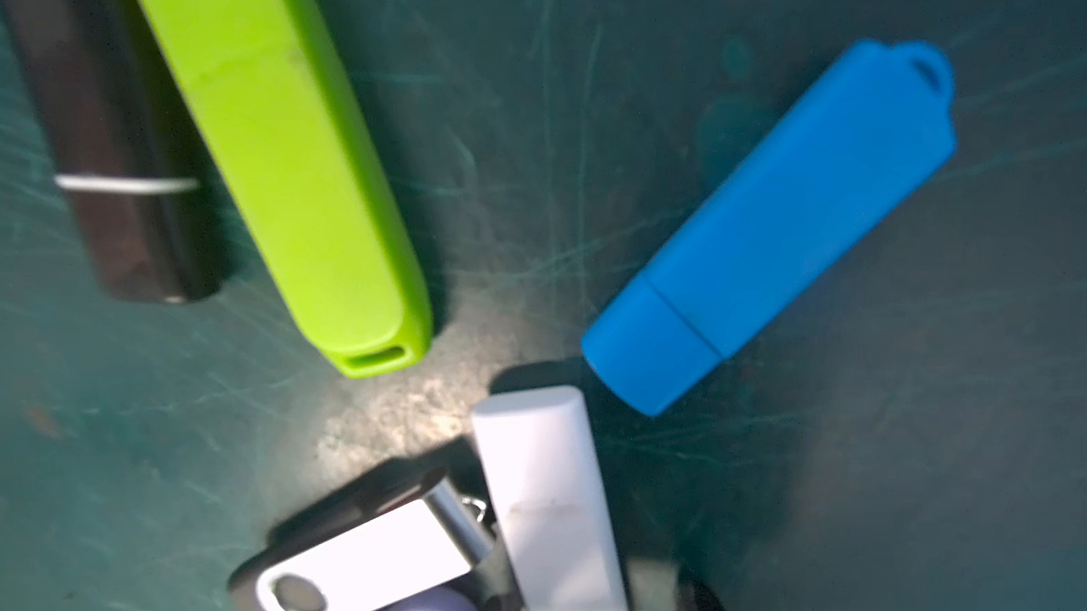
To grasp the blue usb flash drive at pixel (x=859, y=143), what opening width is needed, in inches? Number only. Answer: 0.7
How far back from the lens is the blue usb flash drive at pixel (x=859, y=143), in inches? Number only. Answer: 2.2
